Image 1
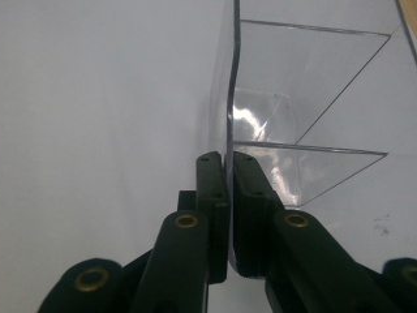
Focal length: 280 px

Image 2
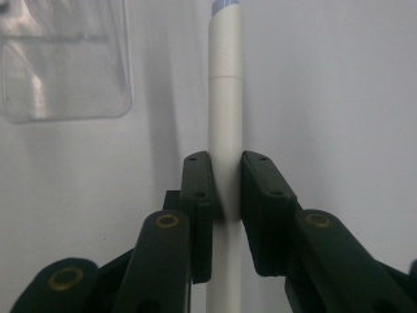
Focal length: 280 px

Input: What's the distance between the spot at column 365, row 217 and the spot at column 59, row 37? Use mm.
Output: 189mm
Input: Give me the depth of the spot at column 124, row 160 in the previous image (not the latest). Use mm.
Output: 189mm
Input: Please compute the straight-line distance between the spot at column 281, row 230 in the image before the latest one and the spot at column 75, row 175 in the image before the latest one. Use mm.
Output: 152mm
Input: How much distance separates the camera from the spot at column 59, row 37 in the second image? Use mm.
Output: 135mm
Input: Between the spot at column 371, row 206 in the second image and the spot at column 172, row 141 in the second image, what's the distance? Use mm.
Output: 119mm
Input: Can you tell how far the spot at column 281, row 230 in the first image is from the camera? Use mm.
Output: 68mm
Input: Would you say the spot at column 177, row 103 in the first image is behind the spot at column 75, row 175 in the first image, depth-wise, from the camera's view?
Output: yes
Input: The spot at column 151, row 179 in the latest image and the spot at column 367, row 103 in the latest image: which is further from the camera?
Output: the spot at column 367, row 103 in the latest image
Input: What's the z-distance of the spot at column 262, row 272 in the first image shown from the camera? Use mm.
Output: 79mm
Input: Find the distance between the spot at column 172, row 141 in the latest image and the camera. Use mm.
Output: 142mm
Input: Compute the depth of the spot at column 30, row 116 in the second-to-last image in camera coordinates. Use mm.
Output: 183mm
